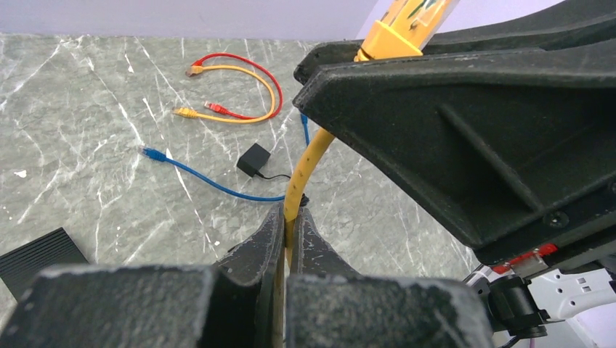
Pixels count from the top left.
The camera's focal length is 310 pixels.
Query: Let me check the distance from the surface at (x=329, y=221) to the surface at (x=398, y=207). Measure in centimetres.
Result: 17.8 cm
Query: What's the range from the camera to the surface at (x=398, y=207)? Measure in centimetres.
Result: 65.2 cm
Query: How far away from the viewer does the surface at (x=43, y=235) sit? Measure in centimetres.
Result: 34.6 cm
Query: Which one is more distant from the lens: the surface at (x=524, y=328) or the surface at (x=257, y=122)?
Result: the surface at (x=257, y=122)
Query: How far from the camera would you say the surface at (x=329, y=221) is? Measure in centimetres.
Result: 55.8 cm
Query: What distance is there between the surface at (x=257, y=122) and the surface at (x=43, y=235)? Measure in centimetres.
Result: 37.5 cm
